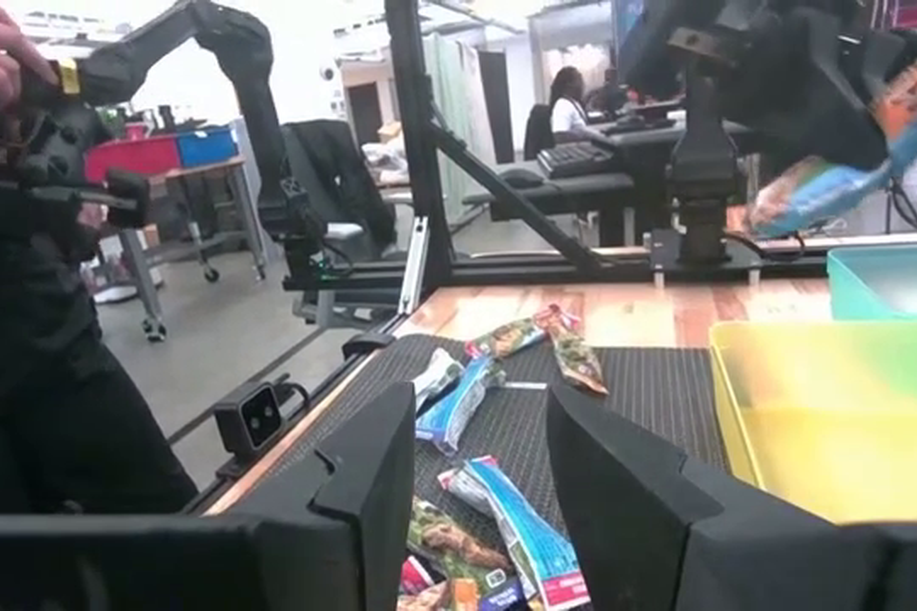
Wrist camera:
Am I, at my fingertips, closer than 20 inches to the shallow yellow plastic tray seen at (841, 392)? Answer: Yes.
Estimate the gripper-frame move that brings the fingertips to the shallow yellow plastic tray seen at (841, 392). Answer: Right by 11.4 inches; down by 5.5 inches; forward by 10.0 inches.
